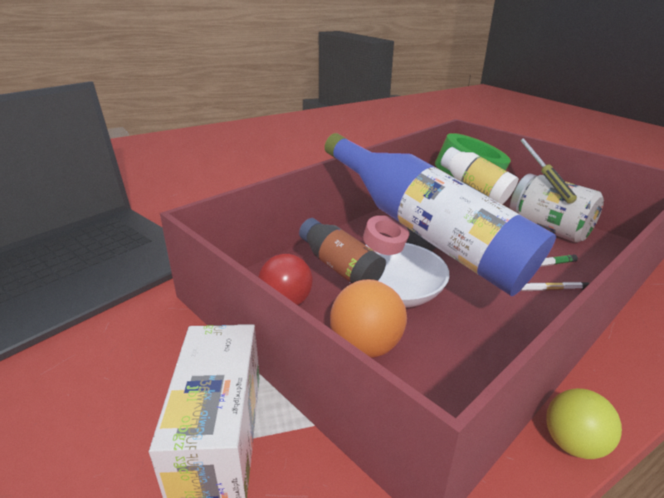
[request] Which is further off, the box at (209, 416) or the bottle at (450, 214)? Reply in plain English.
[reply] The bottle is farther.
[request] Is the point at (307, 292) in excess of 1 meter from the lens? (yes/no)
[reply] No.
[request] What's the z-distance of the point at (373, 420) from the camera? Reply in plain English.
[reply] 0.35 meters.
